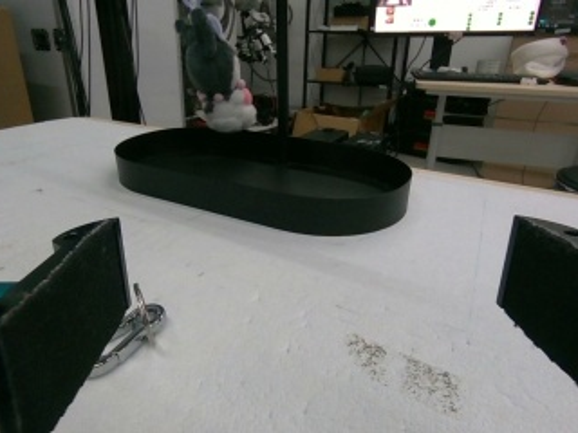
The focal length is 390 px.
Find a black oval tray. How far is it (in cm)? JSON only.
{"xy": [298, 184], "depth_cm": 38.6}
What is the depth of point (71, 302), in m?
0.067
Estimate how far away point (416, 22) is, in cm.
154.7
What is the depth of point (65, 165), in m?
0.441
